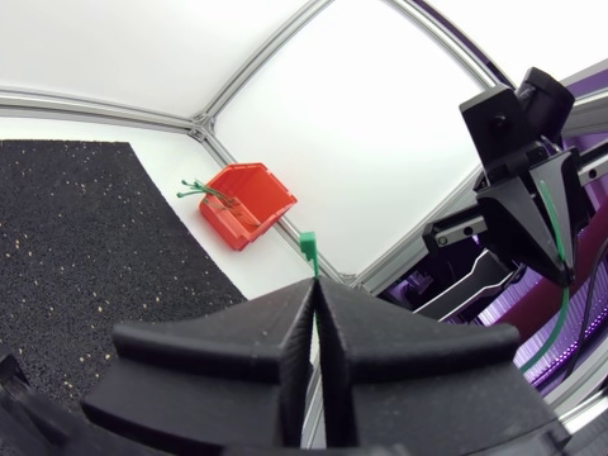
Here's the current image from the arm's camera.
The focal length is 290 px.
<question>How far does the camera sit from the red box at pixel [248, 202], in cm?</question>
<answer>About 76.6 cm</answer>
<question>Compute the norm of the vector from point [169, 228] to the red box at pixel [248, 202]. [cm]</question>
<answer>About 32.3 cm</answer>
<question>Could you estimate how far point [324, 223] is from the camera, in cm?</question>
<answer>About 84.3 cm</answer>
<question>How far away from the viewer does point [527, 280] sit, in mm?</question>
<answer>About 2159 mm</answer>
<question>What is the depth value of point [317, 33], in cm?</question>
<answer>About 73.2 cm</answer>
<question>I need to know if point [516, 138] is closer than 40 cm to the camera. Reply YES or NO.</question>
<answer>YES</answer>
